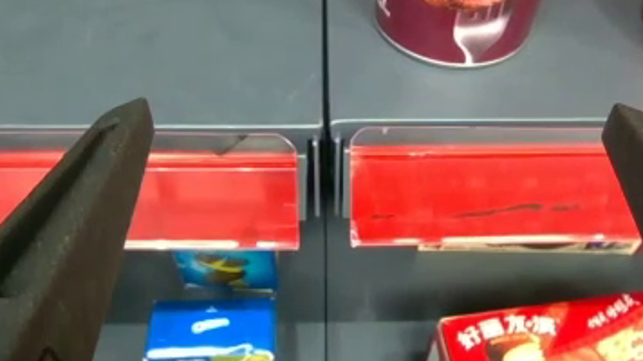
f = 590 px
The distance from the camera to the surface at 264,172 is 8.6 in.
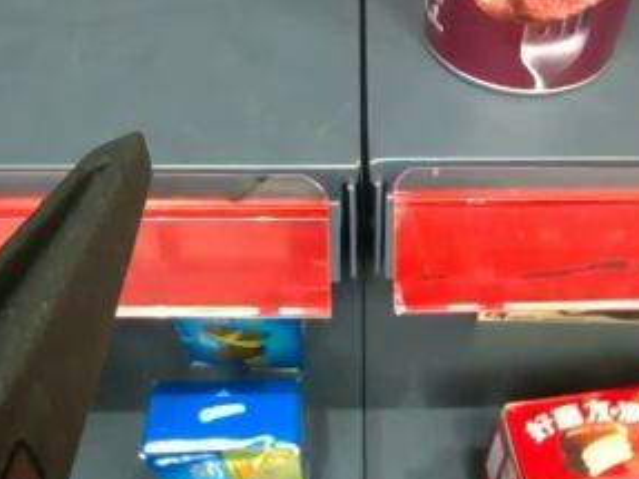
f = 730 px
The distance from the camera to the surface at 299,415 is 18.7 in.
